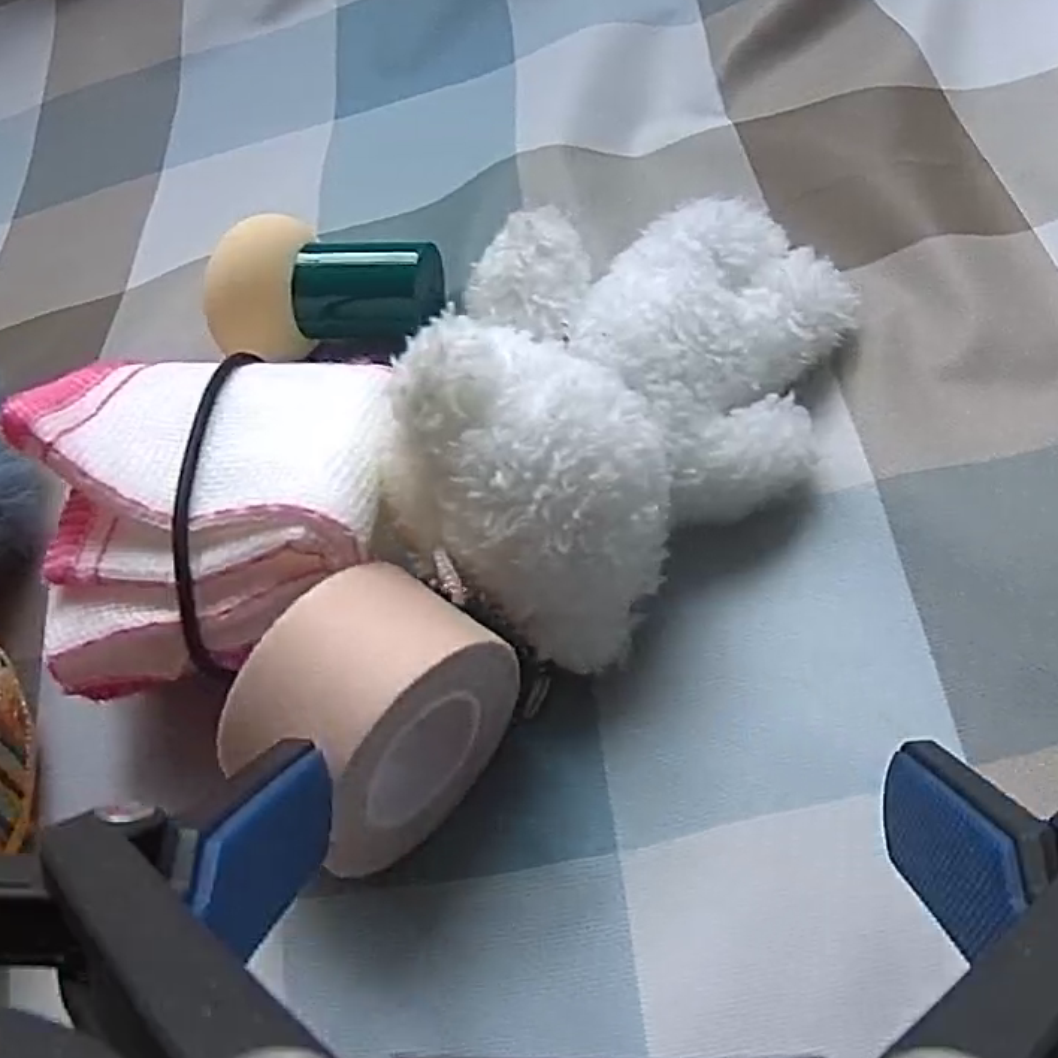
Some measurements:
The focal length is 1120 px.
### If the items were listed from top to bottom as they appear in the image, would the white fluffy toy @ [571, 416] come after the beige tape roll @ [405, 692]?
no

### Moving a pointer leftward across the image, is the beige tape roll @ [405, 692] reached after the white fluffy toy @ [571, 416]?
yes

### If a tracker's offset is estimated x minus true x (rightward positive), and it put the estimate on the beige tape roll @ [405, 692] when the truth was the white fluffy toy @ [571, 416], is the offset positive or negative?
negative

